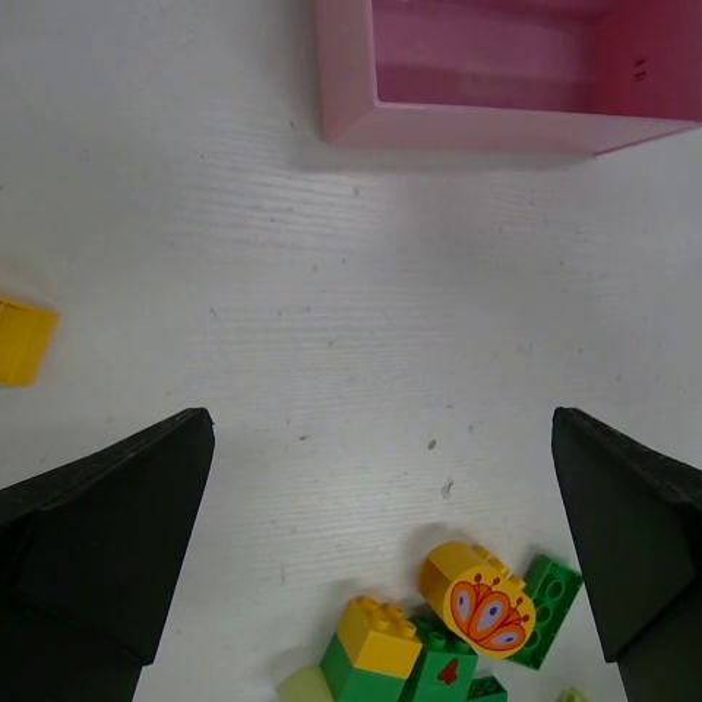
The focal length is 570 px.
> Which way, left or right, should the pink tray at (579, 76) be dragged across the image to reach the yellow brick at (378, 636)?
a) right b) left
b
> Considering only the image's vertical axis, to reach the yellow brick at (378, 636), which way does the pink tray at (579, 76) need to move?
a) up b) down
b
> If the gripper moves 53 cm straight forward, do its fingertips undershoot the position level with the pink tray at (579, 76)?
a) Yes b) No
b
